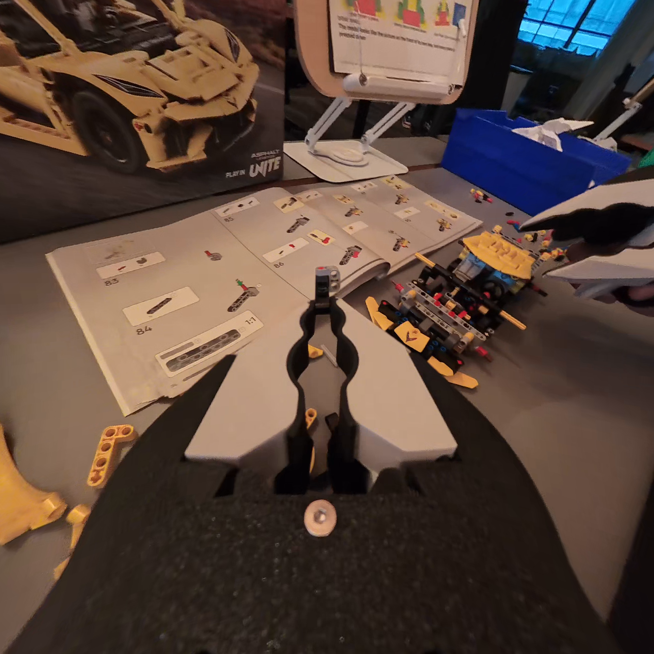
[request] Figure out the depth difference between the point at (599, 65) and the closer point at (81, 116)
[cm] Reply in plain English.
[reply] Looks like 443.1 centimeters.
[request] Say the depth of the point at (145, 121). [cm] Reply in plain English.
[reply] 26.6 centimeters from the camera.
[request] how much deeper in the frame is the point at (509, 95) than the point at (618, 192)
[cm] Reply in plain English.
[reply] By about 392.1 centimeters.
